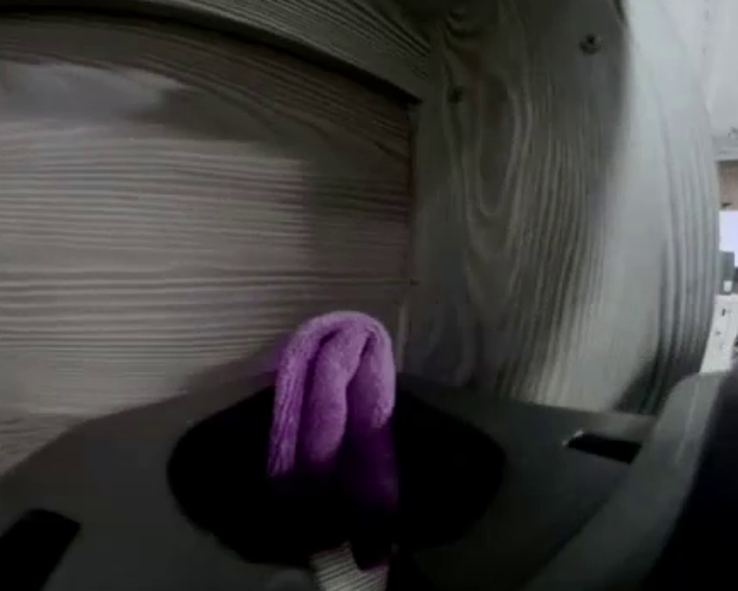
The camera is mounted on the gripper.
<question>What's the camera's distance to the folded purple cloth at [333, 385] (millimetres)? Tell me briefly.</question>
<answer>It's roughly 93 millimeters from the lens.</answer>
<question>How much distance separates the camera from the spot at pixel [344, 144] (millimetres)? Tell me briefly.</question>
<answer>108 millimeters from the camera.</answer>
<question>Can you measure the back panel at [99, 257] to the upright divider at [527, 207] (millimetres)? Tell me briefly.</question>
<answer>170 millimeters or so.</answer>
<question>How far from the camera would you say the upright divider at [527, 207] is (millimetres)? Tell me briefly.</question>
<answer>It's 103 millimeters away.</answer>
